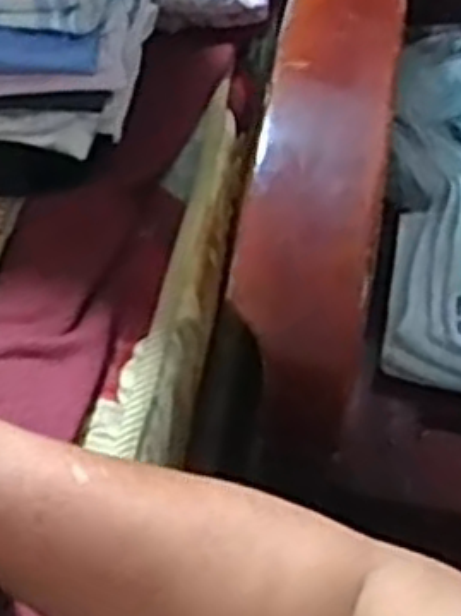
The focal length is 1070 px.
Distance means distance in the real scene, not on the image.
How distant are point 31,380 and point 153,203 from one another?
0.517 ft

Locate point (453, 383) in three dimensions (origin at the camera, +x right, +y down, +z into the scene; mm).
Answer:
(148, 50, 721)

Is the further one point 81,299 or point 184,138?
point 184,138

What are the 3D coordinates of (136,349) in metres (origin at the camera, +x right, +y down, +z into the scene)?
(-0.055, 0.023, 0.624)

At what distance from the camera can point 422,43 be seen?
0.947 meters

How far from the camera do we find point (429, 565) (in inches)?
16.72

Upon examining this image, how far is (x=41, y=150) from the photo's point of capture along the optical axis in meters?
0.666

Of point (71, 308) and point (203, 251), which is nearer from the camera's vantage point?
point (71, 308)

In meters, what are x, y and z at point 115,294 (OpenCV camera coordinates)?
(-0.068, -0.008, 0.635)

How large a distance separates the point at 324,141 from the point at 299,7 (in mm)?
118

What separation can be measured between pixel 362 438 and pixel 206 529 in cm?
27.9

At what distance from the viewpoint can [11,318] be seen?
1.978ft

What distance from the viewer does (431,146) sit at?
85.0cm

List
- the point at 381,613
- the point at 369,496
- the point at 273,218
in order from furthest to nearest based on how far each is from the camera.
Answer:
the point at 369,496, the point at 273,218, the point at 381,613

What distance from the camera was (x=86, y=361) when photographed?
1.955 feet

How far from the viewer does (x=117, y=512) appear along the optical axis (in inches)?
16.39

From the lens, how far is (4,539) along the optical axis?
1.353ft

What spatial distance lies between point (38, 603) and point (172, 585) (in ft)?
0.185

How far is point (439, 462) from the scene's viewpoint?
0.704 metres

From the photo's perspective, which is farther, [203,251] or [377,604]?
[203,251]

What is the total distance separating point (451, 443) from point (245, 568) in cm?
33.0

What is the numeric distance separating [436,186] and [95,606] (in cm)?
51.8

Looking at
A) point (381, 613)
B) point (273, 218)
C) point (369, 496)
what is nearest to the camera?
point (381, 613)
